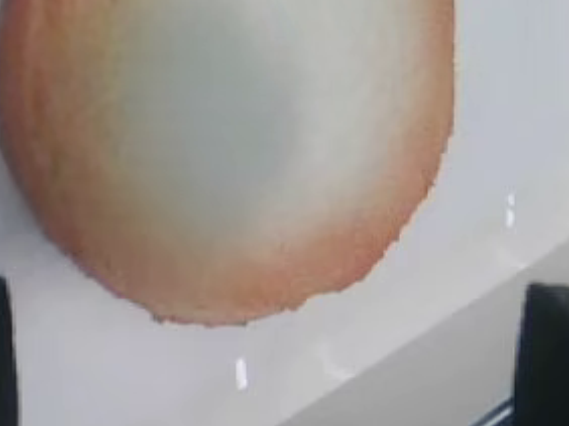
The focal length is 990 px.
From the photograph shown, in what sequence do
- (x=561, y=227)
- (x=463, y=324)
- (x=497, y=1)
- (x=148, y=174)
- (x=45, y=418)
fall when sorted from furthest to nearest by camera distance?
(x=561, y=227), (x=463, y=324), (x=497, y=1), (x=45, y=418), (x=148, y=174)

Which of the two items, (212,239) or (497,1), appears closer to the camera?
(212,239)

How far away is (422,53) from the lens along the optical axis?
0.192 meters

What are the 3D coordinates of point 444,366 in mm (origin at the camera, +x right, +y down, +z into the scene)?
(38, 36, 243)

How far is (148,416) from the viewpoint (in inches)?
8.02

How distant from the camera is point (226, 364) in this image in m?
0.212

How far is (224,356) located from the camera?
21.1 cm

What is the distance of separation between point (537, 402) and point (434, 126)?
96mm

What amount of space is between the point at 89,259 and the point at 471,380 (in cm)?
11.3

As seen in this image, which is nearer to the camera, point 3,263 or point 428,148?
point 3,263

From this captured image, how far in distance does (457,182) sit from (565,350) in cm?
13.5

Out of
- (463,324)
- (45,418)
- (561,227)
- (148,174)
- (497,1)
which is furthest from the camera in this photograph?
(561,227)

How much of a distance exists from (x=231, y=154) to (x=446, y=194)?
0.081m

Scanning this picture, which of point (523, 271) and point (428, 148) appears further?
point (523, 271)

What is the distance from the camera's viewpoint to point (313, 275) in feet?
0.636

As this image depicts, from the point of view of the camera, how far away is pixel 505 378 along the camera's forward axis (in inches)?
9.58

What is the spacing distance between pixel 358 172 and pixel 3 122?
69 millimetres

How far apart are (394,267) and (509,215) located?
0.131ft

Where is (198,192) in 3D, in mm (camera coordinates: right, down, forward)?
(-15, -3, 171)

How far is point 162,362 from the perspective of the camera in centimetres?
20.1

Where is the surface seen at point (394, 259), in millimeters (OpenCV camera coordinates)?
(26, 11, 234)

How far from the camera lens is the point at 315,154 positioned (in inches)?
7.27

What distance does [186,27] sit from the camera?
6.26 inches
